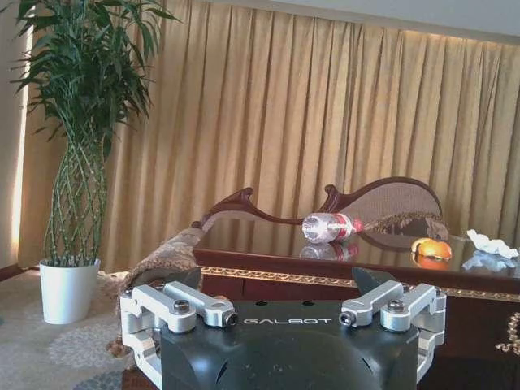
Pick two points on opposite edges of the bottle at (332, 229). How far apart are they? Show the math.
Real span: about 5.8 cm
Endpoints: (332, 214), (332, 240)
Span in pixels = 240 - 214 = 26 px
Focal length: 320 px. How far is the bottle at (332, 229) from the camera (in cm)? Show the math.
Depth = focal length * real span / span in pixels = 320 * 5.8 / 26 = 71.4 cm
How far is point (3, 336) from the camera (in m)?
1.640
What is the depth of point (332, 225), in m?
0.681
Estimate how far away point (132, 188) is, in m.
2.561
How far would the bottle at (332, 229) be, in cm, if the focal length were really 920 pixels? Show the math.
Depth = focal length * real span / span in pixels = 920 * 5.8 / 26 = 205.2 cm
